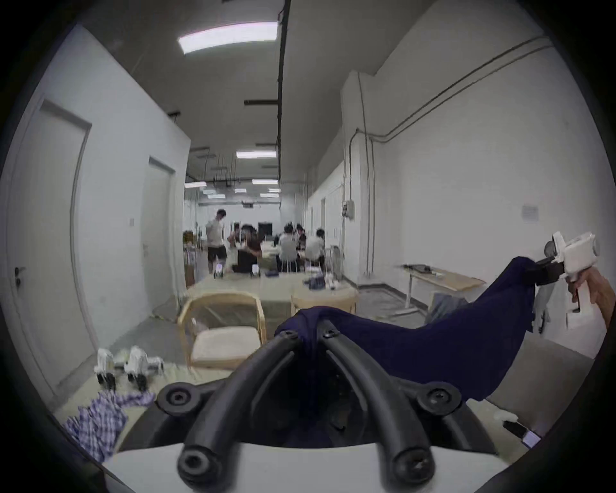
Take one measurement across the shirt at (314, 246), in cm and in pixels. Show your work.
True size ≈ 59.0 cm
Edges: (314, 236), (314, 260)
Size in pixels = 260 - 236 = 24 px
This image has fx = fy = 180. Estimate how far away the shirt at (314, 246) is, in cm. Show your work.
Distance from the camera = focal length * true size / size in pixels = 180 * 59.0 / 24 = 442.5 cm
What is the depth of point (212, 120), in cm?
478.2
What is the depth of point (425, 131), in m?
2.162
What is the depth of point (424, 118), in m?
2.103
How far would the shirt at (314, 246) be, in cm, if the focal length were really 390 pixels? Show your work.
Distance from the camera = focal length * true size / size in pixels = 390 * 59.0 / 24 = 958.8 cm
